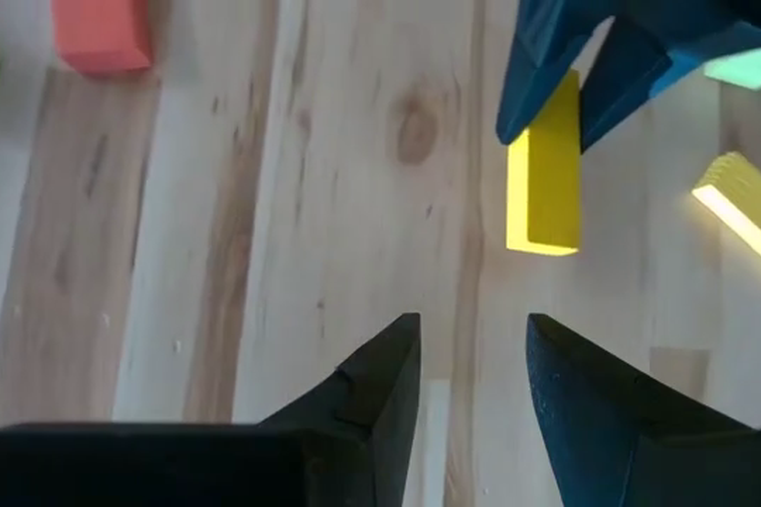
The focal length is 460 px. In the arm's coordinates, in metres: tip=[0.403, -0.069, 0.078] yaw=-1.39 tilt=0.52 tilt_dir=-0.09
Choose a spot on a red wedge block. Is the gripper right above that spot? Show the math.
Red wedge block: at (102, 30)
Spot straight below the gripper: (431, 333)
Offset right in the picture: about -0.133 m
Offset up in the picture: about 0.119 m
Picture right, in the arm's axes = (cos(yaw), sin(yaw)) = (cos(-1.39), sin(-1.39)) = (0.180, -0.984)
Picture up, in the arm's axes = (-sin(yaw), cos(yaw)) = (0.984, 0.180)
Move = offset right * picture right + offset up * picture up = -0.133 * (0.180, -0.984) + 0.119 * (0.984, 0.180) = (0.093, 0.152) m
Target = tip + move = (0.403, -0.069) + (0.093, 0.152) = (0.496, 0.083) m
Length of the move = sqrt(0.093^2 + 0.152^2) = 0.178 m
Lined up (within 0.02 m)? 0.178 >= 0.02, so no
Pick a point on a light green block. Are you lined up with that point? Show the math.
Light green block: at (750, 69)
Spot straight below the gripper: (431, 333)
Offset right in the picture: about 0.160 m
Offset up in the picture: about 0.129 m
Picture right, in the arm's axes = (cos(yaw), sin(yaw)) = (cos(-1.39), sin(-1.39)) = (0.180, -0.984)
Picture up, in the arm's axes = (-sin(yaw), cos(yaw)) = (0.984, 0.180)
Move = offset right * picture right + offset up * picture up = 0.160 * (0.180, -0.984) + 0.129 * (0.984, 0.180) = (0.156, -0.134) m
Target = tip + move = (0.403, -0.069) + (0.156, -0.134) = (0.559, -0.203) m
Length of the move = sqrt(0.156^2 + (-0.134)^2) = 0.206 m
Lined up (within 0.02 m)? 0.206 >= 0.02, so no
